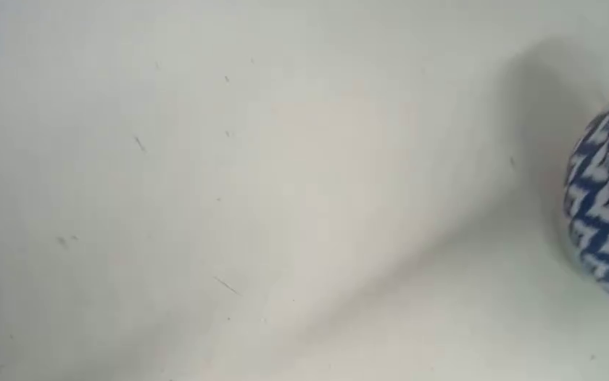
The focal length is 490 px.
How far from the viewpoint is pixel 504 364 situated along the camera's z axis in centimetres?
25.1

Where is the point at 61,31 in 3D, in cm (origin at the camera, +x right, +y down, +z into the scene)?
(-9.5, -5.7, 19.1)

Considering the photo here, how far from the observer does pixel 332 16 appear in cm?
26.4

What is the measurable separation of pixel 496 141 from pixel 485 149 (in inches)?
0.42

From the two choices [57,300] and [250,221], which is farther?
[250,221]

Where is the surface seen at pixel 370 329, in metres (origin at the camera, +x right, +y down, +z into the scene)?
(0.029, 0.059, 0.219)

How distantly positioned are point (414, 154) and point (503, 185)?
6.0 cm

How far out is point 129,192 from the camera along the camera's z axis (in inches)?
7.23

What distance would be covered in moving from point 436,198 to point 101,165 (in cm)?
16.4

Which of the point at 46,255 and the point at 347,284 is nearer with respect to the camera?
the point at 46,255

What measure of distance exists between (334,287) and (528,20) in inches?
8.64

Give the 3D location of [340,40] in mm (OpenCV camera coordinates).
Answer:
(16, -67, 262)

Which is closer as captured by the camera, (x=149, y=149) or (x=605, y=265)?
(x=149, y=149)

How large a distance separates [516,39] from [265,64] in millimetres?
174

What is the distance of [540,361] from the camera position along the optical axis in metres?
0.26

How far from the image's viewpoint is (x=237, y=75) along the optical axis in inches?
8.87

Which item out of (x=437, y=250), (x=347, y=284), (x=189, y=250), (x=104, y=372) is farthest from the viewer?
(x=437, y=250)

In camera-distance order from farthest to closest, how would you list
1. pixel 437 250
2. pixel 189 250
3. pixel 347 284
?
pixel 437 250 → pixel 347 284 → pixel 189 250

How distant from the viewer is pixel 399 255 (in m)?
0.24

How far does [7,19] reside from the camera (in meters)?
0.18

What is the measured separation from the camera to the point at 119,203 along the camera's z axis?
18.0cm

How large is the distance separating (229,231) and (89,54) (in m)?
0.09

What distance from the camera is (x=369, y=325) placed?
0.22 meters
